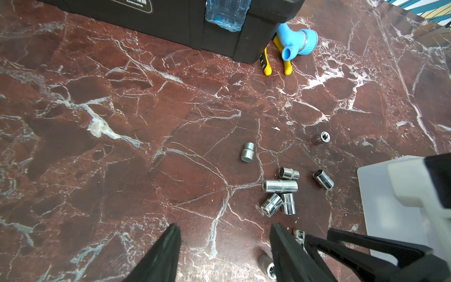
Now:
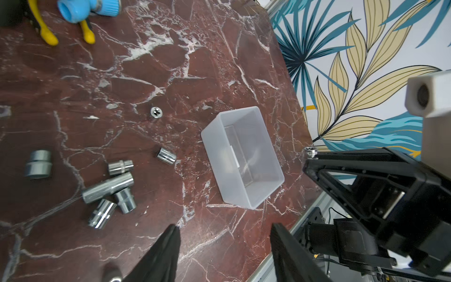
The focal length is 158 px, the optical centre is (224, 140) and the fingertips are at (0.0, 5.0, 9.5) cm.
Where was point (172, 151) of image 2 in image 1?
[326, 176]
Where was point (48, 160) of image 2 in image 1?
[253, 150]
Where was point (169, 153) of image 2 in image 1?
[328, 178]
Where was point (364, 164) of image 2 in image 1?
out of view
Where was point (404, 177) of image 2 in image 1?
out of view
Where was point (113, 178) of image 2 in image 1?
[284, 180]
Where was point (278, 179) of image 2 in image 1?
out of view
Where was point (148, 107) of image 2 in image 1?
[314, 131]
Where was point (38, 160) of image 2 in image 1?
[250, 149]
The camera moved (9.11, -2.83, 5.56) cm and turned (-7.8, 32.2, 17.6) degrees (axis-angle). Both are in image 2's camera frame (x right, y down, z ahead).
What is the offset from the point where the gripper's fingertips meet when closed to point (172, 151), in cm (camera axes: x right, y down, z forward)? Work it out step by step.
In image 1: (326, 176)
Lens distortion: small
With the camera's turn undone = (326, 176) rotated by (7.8, -32.2, -17.6) degrees = (228, 135)
Parallax in x = 228 - 172 = 56 px
Pixels from centre = 228 - 224 = 4 px
Depth = (focal length * move right - pixels from centre * move ahead) / parallax = (158 * 9.11 - 4 * 5.56) / 56 = (1439.38 - 22.24) / 56 = 1417.14 / 56 = 25.3 cm
Right of the camera ≈ -8.4 cm
Down from the camera ≈ 1.6 cm
From the fingertips = (right, down, depth) - fingertips = (-8.4, 1.6, 25.3) - (0.0, 5.0, 9.5) = (-8.4, -3.4, 15.8) cm
Is that point where the fingertips would close? no
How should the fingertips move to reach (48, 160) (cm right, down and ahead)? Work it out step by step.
In image 1: (253, 150)
Lens distortion: small
With the camera's turn undone = (253, 150) rotated by (7.8, -32.2, -17.6) degrees = (160, 133)
Parallax in x = 160 - 48 = 112 px
Pixels from centre = 160 - 224 = -64 px
Depth = (focal length * move right - pixels from centre * move ahead) / parallax = (158 * 9.11 - (-64) * 5.56) / 112 = (1439.38 - (-355.84)) / 112 = 1795.22 / 112 = 16.0 cm
Right of the camera ≈ -18.0 cm
Down from the camera ≈ 1.9 cm
From the fingertips = (right, down, depth) - fingertips = (-18.0, 1.9, 16.0) - (0.0, 5.0, 9.5) = (-18.0, -3.1, 6.5) cm
Is that point where the fingertips would close? no
